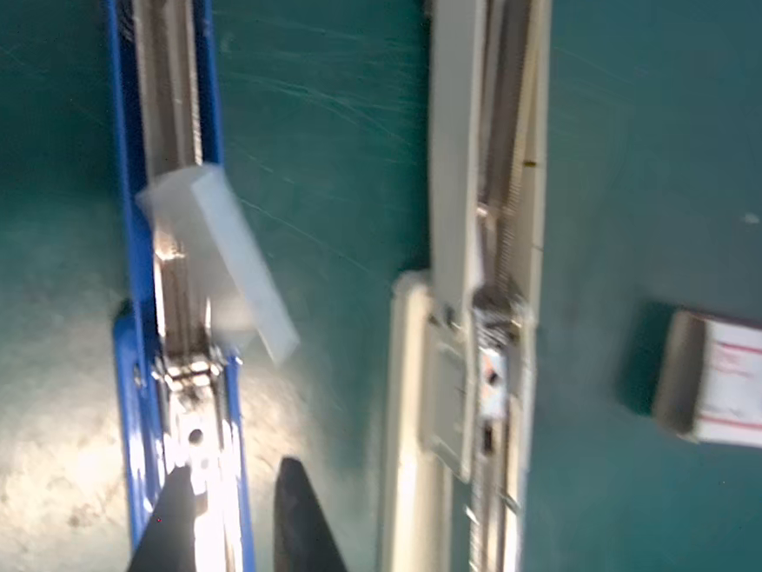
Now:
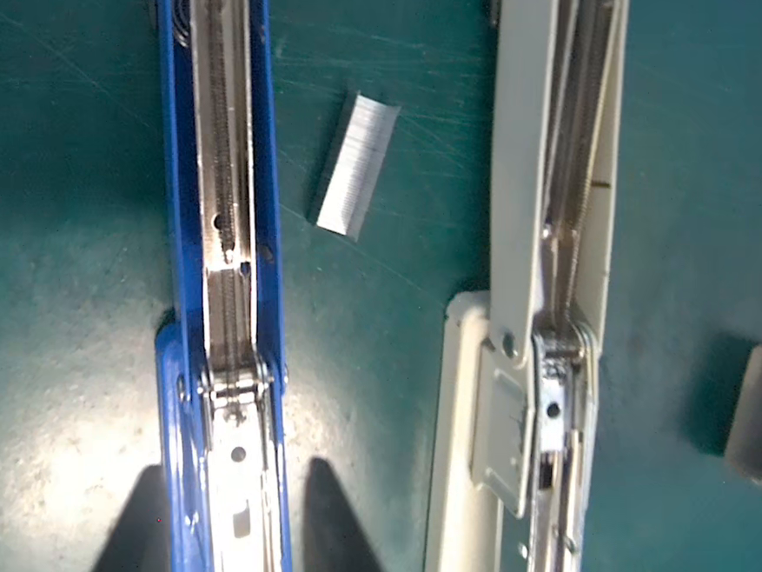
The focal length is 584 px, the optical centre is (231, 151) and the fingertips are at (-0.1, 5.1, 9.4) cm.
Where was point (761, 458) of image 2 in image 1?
[685, 415]
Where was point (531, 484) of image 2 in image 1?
[474, 449]
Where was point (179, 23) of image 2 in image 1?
[124, 18]
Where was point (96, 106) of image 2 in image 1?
[45, 102]
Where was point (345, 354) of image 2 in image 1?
[298, 336]
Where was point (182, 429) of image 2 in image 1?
[140, 415]
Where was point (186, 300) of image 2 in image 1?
[139, 289]
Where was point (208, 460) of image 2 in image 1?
[165, 443]
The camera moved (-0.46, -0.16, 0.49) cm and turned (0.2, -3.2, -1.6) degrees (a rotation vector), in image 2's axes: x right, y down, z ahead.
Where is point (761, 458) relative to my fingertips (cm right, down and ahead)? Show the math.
In image 1: (685, 415)
Lens distortion: small
Without the rotation = (685, 415) rotated by (-0.2, 3.2, 1.6) degrees = (732, 444)
Parallax in x = 732 - 761 = -29 px
Pixels from centre = 732 - 231 = 501 px
Depth = (focal length * move right - pixels from centre * move ahead) / parallax = (584 * (-0.46) - 501 * 0.49) / (-29) = (-268.64 - 245.49) / (-29) = -514.13 / (-29) = 17.7 cm
Right of the camera: about 16.1 cm
Down from the camera: about 8.6 cm
Offset = (right, down, depth) - fingertips = (16.1, 8.6, 17.7) - (-0.1, 5.1, 9.4) = (16.2, 3.5, 8.3) cm
Is that point where the fingertips would close? no
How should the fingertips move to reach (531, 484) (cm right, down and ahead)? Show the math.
In image 1: (474, 449)
Lens distortion: small
Without the rotation = (474, 449) rotated by (-0.2, 3.2, 1.6) degrees = (505, 466)
Parallax in x = 505 - 531 = -26 px
Pixels from centre = 505 - 231 = 274 px
Depth = (focal length * move right - pixels from centre * move ahead) / parallax = (584 * (-0.46) - 274 * 0.49) / (-26) = (-268.64 - 134.26) / (-26) = -402.9 / (-26) = 15.5 cm
Right of the camera: about 8.0 cm
Down from the camera: about 8.2 cm
Offset = (right, down, depth) - fingertips = (8.0, 8.2, 15.5) - (-0.1, 5.1, 9.4) = (8.1, 3.1, 6.1) cm
Is that point where the fingertips would close? no
